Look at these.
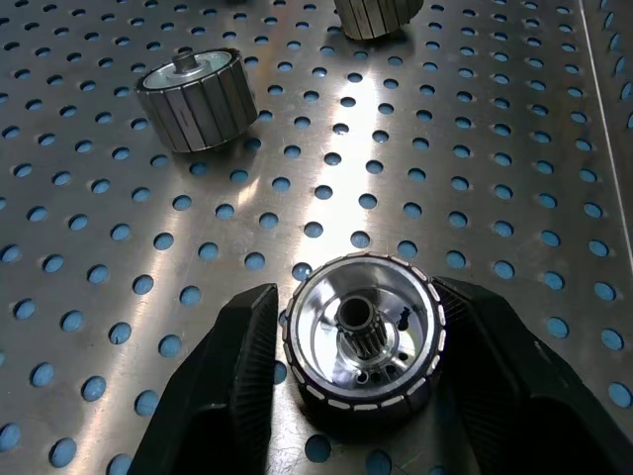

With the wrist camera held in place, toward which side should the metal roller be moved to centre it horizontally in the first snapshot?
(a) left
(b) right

b

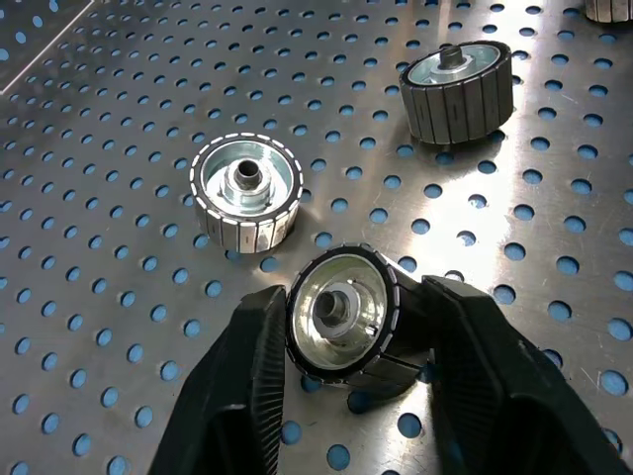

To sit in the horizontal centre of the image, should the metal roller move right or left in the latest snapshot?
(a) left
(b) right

a

